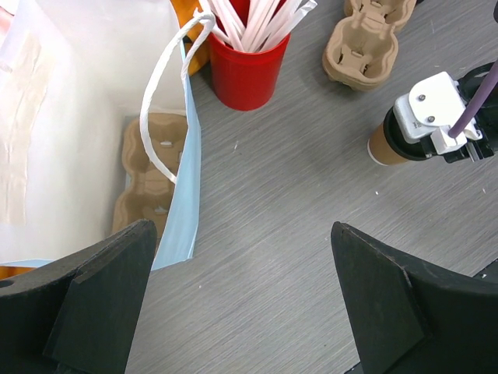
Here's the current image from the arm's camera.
Right or left: which way to slide the gripper toward the pulp tray near <148, 178>?
a: right
b: left
b
What forward advance puts the fingertips level with the pulp tray near <148, 178>?
a: 11 cm
b: 20 cm
b
